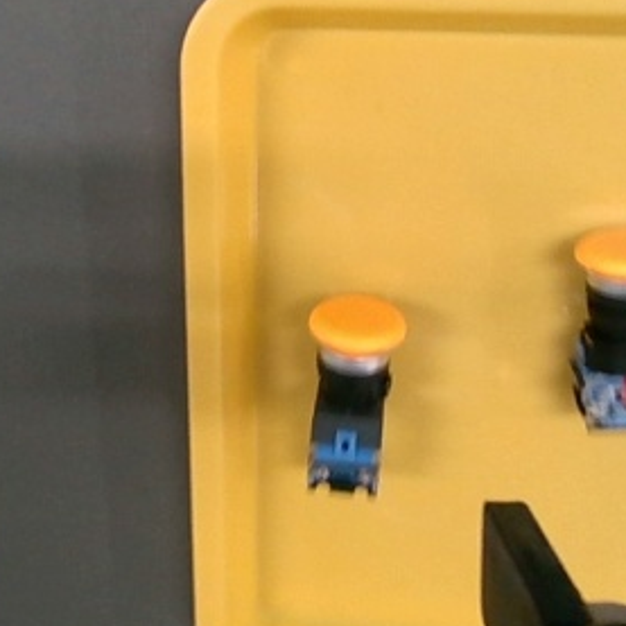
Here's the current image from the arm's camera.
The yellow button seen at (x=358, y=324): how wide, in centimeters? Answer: Roughly 3.8 cm.
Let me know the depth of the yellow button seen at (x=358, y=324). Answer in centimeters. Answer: Roughly 35.3 cm.
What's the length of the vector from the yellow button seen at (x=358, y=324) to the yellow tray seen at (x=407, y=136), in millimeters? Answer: Roughly 79 mm.
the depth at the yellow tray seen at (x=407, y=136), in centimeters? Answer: Roughly 35.5 cm.
